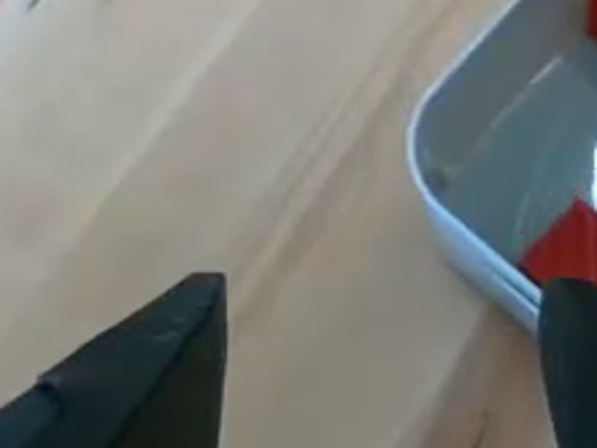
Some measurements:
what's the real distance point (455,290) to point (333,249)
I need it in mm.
Straight line: 45mm.
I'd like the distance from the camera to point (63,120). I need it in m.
About 0.334m from the camera.
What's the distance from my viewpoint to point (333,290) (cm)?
It's roughly 30.9cm from the lens.
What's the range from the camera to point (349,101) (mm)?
The depth is 323mm.
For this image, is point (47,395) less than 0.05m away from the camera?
no
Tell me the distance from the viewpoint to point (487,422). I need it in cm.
Close to 29.3cm.
